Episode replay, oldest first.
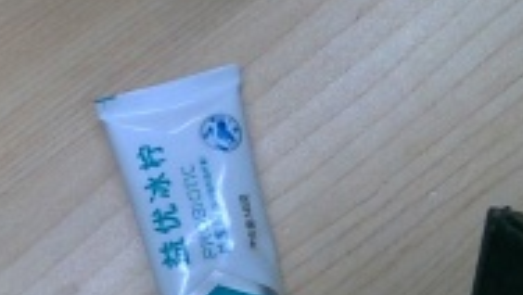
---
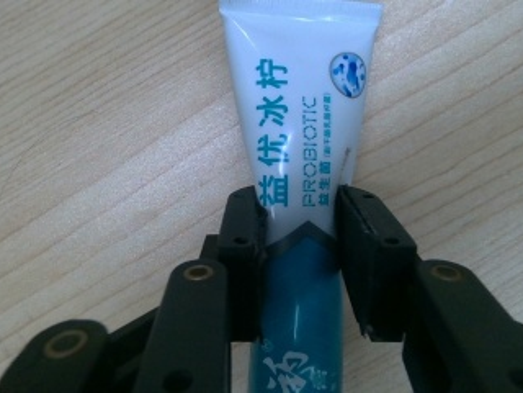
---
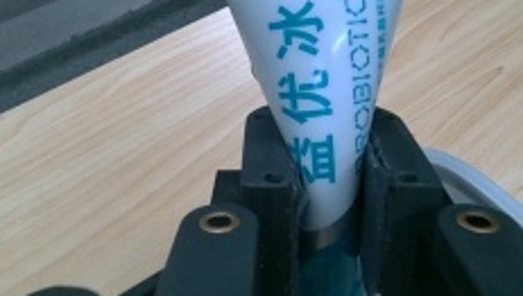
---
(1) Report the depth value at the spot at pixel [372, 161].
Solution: Looks like 8.5 cm.
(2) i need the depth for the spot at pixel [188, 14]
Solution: The depth is 135.1 cm.
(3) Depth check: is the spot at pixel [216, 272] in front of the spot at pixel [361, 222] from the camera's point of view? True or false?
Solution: true
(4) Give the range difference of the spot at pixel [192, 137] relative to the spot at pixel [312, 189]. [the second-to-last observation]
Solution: 3.0 cm behind.
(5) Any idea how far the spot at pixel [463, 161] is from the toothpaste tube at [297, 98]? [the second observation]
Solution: Looks like 6.2 cm.
